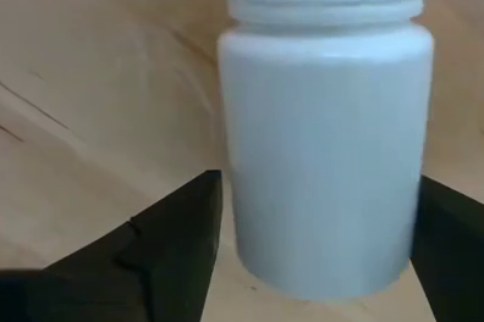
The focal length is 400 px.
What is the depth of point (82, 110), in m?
0.107
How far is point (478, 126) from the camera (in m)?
0.100
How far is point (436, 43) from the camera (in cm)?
9.3
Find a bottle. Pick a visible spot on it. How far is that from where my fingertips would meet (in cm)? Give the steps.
Where the fingertips would meet: pixel (318, 191), depth ≈ 10.9 cm
Bottle: pixel (326, 50), depth ≈ 6.1 cm
Forward = object depth - fingertip depth = 6.1 - 10.9 = -4.8 cm
Right of the fingertips ≈ -0.3 cm
Down from the fingertips ≈ -3.0 cm
Distance = √(forward² + right² + down²) = √((-4.8)² + (-0.3)² + (-3.0)²) = 5.7 cm
